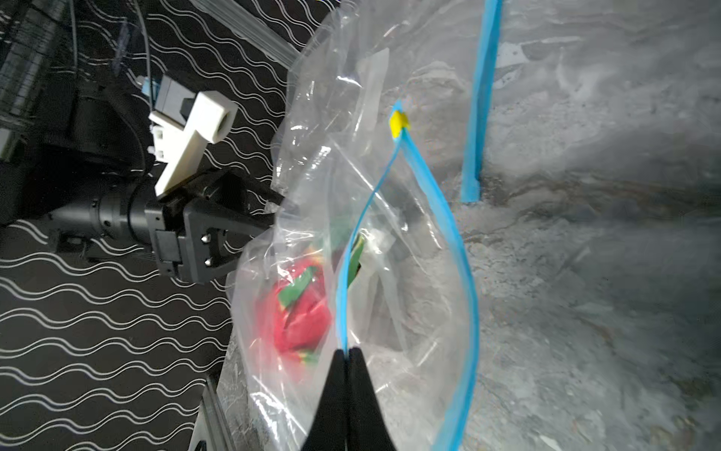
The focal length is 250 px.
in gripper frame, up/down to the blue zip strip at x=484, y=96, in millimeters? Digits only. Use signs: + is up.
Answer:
81
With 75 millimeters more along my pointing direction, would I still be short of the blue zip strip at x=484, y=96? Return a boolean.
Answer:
True
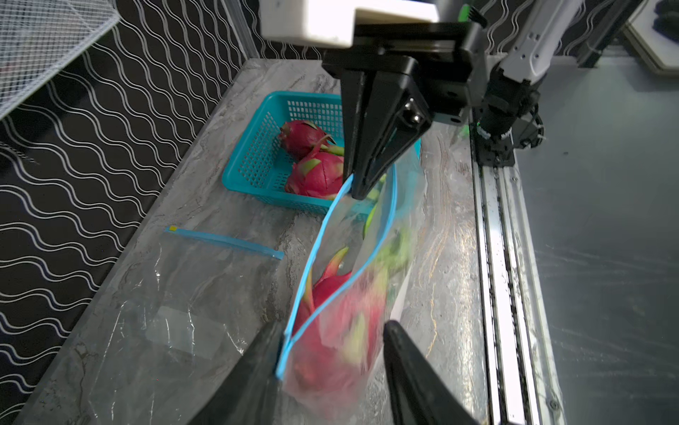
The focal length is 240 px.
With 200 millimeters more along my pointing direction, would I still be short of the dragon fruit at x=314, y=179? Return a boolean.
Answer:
True
